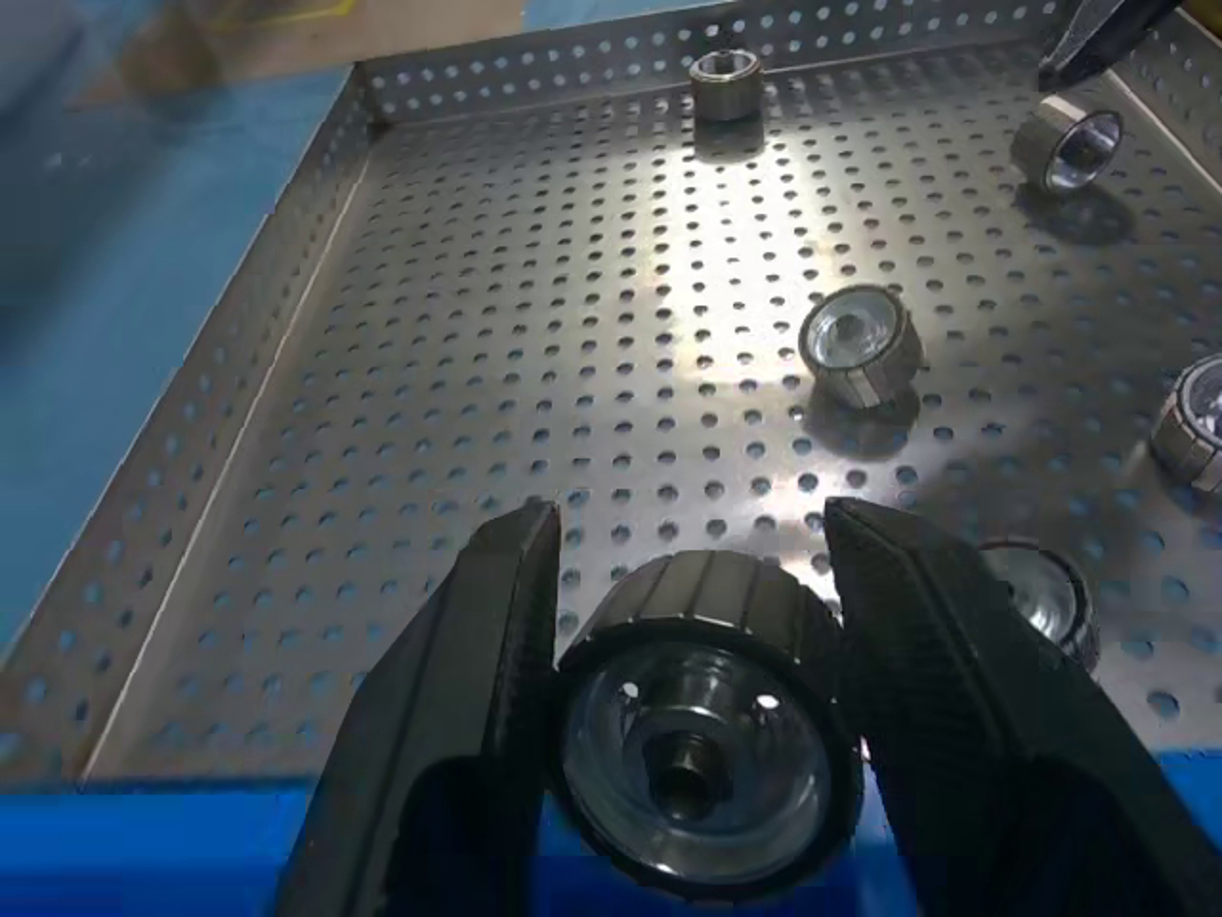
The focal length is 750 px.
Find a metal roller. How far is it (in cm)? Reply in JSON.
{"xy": [860, 344], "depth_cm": 23.8}
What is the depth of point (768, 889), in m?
0.087
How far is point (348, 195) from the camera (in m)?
0.404
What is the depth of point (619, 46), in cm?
41.0
